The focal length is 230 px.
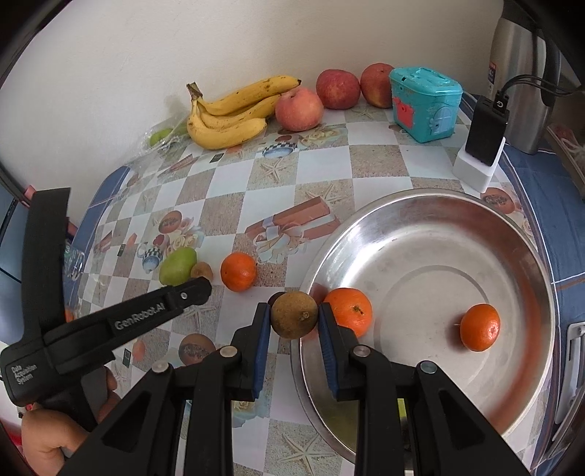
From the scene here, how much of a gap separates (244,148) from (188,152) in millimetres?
159

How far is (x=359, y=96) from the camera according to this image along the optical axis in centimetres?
29.1

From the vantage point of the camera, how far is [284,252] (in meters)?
0.223

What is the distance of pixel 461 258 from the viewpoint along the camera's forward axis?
0.532ft

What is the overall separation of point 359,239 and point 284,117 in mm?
218

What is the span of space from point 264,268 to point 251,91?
0.304 m

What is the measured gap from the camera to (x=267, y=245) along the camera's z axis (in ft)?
0.761

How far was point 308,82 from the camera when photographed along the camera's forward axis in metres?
0.342

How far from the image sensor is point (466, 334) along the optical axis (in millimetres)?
121

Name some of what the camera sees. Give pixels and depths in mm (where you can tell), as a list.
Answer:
- brown round fruit [294, 315]: 116 mm
- teal toy box [424, 104]: 181 mm
- charger [484, 127]
- steel bowl [457, 227]: 167 mm
- steel flask [517, 70]

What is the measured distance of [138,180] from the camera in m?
0.433

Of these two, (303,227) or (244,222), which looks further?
(244,222)

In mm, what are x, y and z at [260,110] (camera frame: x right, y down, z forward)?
(-51, -235, 317)

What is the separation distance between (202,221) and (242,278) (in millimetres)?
131

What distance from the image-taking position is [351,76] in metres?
0.266

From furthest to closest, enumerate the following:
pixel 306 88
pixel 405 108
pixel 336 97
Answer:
pixel 336 97
pixel 306 88
pixel 405 108

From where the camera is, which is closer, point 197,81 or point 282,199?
point 282,199

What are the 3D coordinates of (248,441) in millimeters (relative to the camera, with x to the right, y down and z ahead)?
(-38, 171, 146)
